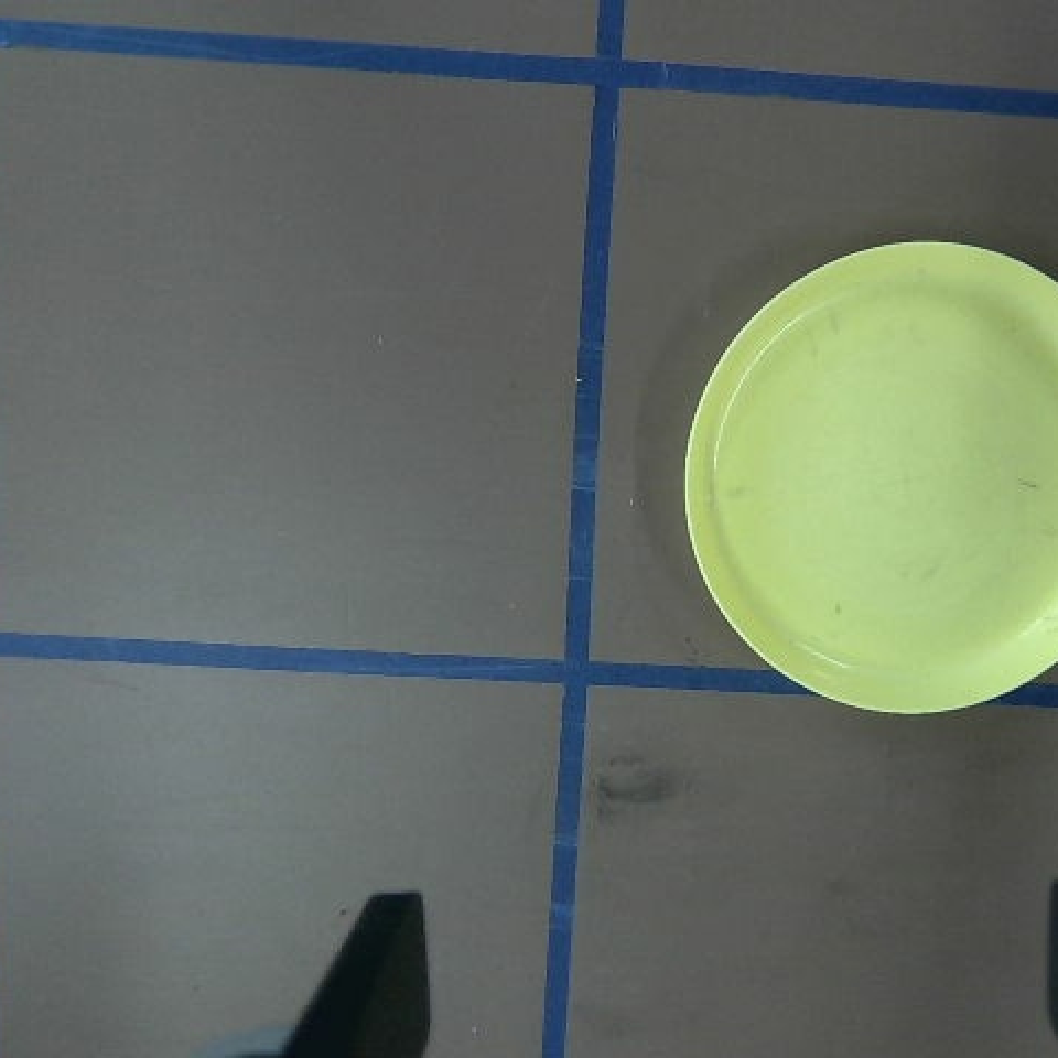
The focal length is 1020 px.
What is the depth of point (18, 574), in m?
0.412
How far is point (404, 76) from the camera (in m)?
0.392
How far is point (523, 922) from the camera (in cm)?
43.9
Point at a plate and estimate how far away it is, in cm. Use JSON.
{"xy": [918, 472], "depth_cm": 41.6}
